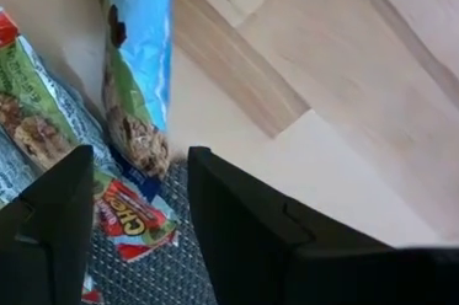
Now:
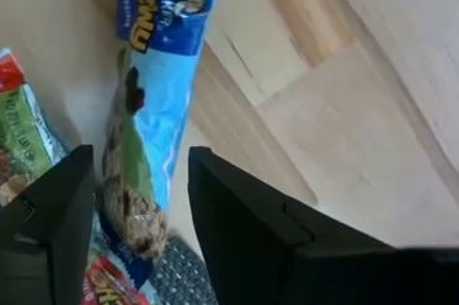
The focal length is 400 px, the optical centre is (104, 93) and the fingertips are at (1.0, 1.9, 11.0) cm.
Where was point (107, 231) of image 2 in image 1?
[118, 160]
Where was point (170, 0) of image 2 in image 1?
out of view
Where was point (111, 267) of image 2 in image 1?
[125, 189]
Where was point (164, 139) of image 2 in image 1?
[151, 66]
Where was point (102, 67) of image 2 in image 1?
[88, 10]
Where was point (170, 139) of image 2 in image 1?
[158, 66]
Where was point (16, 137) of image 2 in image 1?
[20, 83]
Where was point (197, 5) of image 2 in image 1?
out of view
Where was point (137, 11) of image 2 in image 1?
out of view
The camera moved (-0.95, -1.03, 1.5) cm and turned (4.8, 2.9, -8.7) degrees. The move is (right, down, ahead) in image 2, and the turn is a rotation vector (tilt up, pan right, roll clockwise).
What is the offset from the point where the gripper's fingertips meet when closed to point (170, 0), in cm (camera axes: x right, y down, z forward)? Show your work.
Match in image 1: out of view, so can't triangulate
Depth ≈ 11.4 cm
Right of the camera = (x - centre x) × depth / focal length = (170 - 104) × 11.4 / 400 = 1.9 cm
Down from the camera = (y - centre y) × depth / focal length = (0 - 93) × 11.4 / 400 = -2.7 cm
From the fingertips = (right, down, depth) - fingertips = (1.9, -2.7, 11.4) - (1.0, 1.9, 11.0) = (0.9, -4.6, 0.4) cm
Would closing now pinch that exact spot? no
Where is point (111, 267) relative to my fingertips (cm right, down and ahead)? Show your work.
Match in image 1: (125, 189)
Lens distortion: small
Without the rotation = (125, 189) rotated by (-4.8, -2.9, 8.7) degrees = (87, 226)
Parallax in y = 226 - 267 = -41 px
Pixels from centre = 226 - 93 = 133 px
Depth = (focal length × move down - pixels from centre × move ahead) / parallax = (400 × (-1.03) - 133 × 1.5) / (-41) = (-412 - 199.5) / (-41) = -611.5 / (-41) = 14.9 cm
Right of the camera = (x - centre x) × depth / focal length = (111 - 104) × 14.9 / 400 = 0.3 cm
Down from the camera = (y - centre y) × depth / focal length = (267 - 93) × 14.9 / 400 = 6.5 cm
From the fingertips = (right, down, depth) - fingertips = (0.3, 6.5, 14.9) - (1.0, 1.9, 11.0) = (-0.7, 4.6, 3.9) cm
Would closing now pinch that exact spot? no
